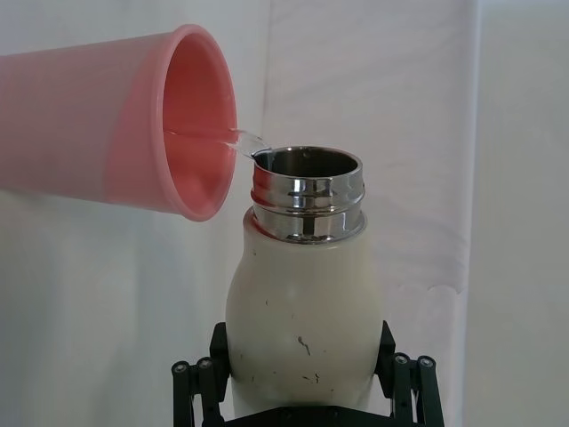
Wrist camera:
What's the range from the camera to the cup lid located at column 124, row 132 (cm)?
10.2 cm
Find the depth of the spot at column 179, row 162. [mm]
155 mm
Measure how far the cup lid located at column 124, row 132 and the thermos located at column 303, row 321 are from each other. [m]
0.086 m
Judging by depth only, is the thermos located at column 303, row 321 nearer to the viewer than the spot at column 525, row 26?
Yes
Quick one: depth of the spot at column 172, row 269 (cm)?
27.6 cm
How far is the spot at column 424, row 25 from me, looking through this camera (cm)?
47.5 cm
